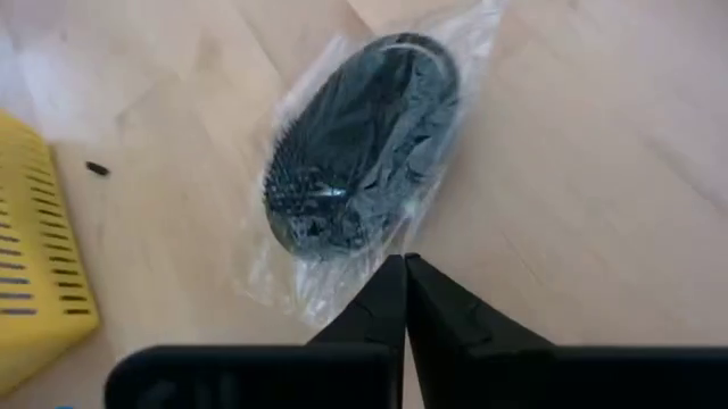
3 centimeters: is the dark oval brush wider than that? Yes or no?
Yes
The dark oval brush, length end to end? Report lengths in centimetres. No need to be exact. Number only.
10
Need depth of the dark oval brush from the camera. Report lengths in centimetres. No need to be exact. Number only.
14
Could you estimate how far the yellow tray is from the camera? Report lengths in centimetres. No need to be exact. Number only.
16
